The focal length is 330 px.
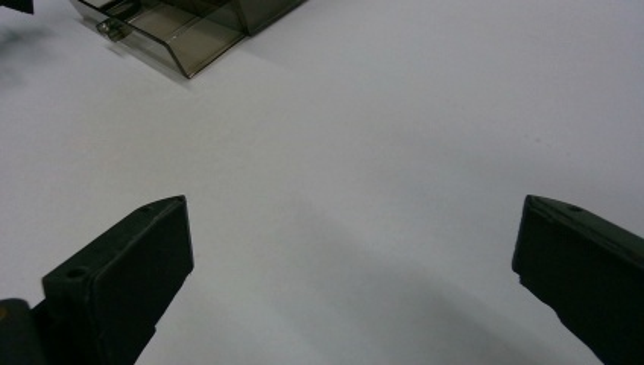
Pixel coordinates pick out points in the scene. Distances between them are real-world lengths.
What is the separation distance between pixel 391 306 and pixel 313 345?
3.4 cm

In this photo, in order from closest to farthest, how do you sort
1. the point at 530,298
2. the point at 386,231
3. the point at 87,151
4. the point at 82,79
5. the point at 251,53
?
the point at 530,298 → the point at 386,231 → the point at 87,151 → the point at 251,53 → the point at 82,79

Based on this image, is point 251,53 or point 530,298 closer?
point 530,298

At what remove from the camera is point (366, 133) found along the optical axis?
7.47 inches

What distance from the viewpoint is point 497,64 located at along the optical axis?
0.209 m

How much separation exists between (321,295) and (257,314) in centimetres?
2.7

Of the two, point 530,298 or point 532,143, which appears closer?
point 530,298

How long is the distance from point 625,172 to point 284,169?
162 mm

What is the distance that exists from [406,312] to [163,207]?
9.7 centimetres

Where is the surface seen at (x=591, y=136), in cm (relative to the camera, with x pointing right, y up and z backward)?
(13.6, 2.3, -16.5)

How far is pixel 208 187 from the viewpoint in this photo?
18.4 cm

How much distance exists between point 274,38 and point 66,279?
0.840ft

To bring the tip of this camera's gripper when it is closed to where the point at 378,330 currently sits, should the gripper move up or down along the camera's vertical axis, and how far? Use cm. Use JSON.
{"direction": "down", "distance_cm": 5.0}

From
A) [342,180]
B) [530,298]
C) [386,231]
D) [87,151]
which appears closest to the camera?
[530,298]

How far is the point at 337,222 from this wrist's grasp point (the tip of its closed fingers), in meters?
0.046

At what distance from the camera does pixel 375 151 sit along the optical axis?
0.180 meters

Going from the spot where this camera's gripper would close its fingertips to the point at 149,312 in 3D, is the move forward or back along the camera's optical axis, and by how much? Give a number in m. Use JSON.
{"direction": "back", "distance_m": 0.042}

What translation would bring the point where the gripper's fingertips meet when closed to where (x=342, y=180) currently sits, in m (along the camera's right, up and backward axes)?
(0.002, 0.008, -0.059)

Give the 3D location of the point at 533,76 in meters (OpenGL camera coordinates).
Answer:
(0.127, 0.063, -0.196)

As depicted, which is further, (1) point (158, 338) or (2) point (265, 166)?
(2) point (265, 166)

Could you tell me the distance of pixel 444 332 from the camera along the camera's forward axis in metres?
0.122

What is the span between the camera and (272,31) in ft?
0.916

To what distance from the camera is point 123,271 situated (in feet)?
0.205

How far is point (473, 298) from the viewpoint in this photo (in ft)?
0.417

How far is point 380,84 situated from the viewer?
215mm

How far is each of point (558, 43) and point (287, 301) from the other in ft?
0.757

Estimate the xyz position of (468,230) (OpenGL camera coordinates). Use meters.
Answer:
(0.065, -0.021, -0.144)
